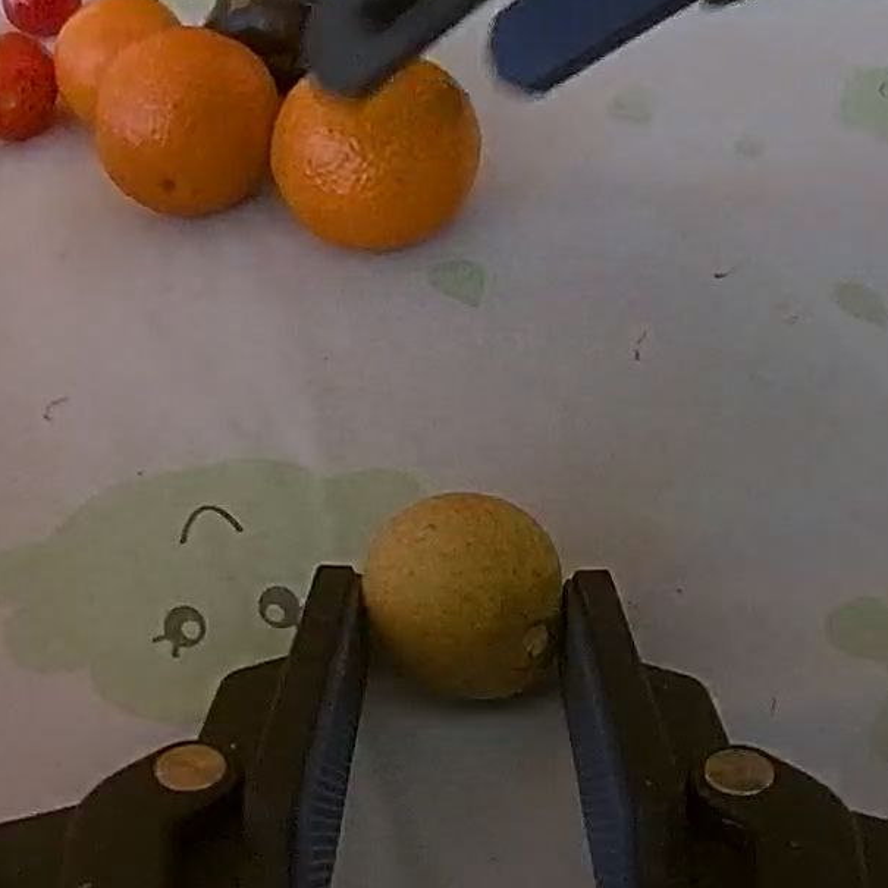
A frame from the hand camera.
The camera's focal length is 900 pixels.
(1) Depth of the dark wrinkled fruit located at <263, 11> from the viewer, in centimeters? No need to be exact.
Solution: about 18 centimeters
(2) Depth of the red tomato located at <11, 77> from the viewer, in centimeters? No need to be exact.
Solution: about 19 centimeters
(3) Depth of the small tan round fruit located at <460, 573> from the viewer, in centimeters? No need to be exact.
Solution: about 11 centimeters
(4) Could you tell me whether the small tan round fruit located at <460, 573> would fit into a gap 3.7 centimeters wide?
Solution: yes
